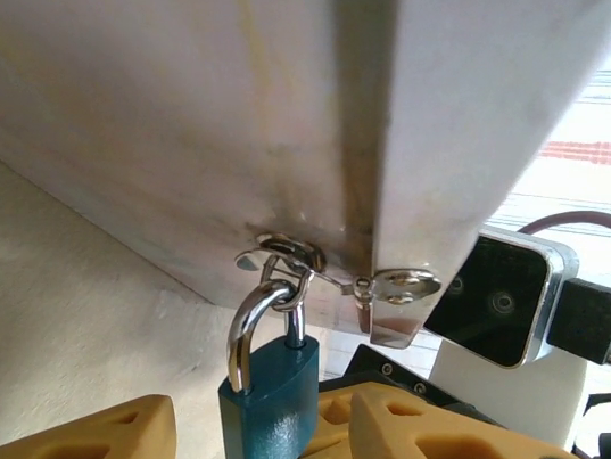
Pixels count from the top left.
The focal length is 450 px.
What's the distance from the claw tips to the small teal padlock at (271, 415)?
6 mm from the fingertips.
